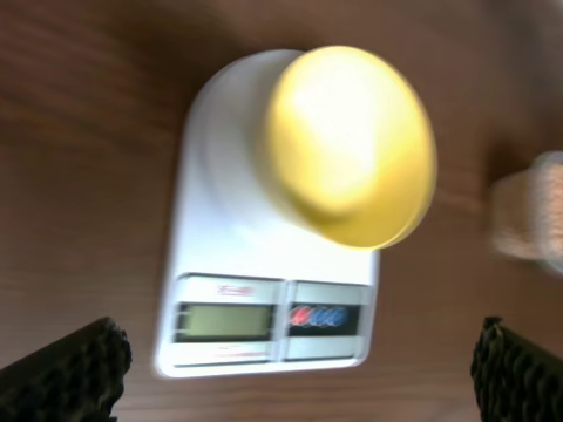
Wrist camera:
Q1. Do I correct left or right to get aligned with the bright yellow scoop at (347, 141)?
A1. right

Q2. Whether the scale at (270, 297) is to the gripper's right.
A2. No.

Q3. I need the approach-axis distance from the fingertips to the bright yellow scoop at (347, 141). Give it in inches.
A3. 7.4

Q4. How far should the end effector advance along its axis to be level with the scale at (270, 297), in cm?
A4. 12.9

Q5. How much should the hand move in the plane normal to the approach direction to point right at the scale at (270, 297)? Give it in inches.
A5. 0.9 to the left; 3.5 down

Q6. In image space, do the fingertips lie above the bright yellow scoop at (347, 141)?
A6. No.

